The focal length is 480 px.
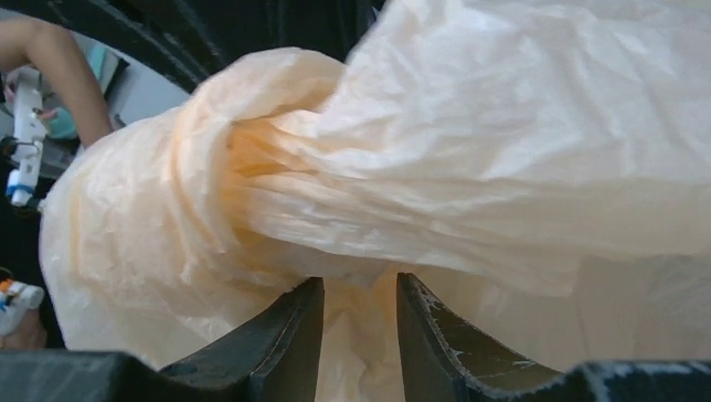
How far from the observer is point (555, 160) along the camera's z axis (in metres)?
0.098

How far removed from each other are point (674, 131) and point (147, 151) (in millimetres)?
116

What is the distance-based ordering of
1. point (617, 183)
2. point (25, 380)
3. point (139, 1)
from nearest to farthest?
1. point (25, 380)
2. point (617, 183)
3. point (139, 1)

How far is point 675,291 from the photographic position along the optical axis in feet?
0.826

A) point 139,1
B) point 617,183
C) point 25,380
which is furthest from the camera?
point 139,1

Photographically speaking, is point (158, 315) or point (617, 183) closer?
point (617, 183)

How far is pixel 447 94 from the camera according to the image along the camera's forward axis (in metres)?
0.099

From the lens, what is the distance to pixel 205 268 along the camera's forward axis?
11.0 centimetres

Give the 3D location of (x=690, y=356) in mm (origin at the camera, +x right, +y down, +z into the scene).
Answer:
(167, 77, 233)

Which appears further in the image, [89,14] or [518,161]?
[89,14]

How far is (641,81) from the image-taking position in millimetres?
103

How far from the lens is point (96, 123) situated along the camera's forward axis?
0.813 m

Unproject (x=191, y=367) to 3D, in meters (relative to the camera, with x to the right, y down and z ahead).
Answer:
(-0.026, 0.026, 0.075)

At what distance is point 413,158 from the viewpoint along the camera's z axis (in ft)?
0.323

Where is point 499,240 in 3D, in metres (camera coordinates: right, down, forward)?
(0.033, 0.009, 0.108)

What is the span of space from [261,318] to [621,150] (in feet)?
0.272

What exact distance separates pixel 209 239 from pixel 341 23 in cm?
7.3

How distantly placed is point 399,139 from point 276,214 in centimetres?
3.2

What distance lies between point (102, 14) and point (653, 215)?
0.468 feet

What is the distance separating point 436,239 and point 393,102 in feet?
0.107

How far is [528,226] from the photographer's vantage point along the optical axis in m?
0.105

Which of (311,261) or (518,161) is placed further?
(311,261)

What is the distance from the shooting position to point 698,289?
0.798 feet
